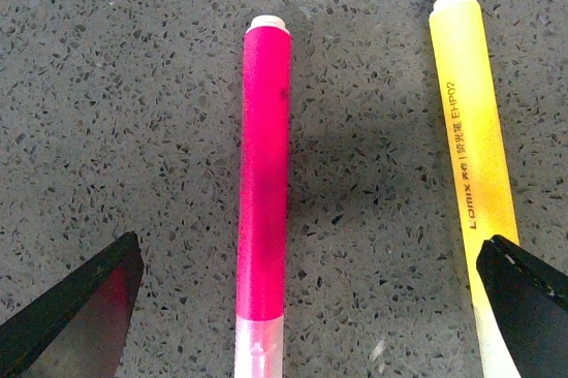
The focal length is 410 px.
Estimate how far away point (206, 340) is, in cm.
13.5
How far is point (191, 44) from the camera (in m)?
0.147
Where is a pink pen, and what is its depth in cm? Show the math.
Pixel: (265, 70)
Endpoints: (241, 205), (285, 206)
Size in pixels = sqrt((285 - 241)**2 + (206 - 205)**2) = 44 px
Real size ~ 1.4 cm
Depth = focal length * real size / size in pixels = 410 * 1.4 / 44 = 13.0 cm
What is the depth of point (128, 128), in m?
0.146
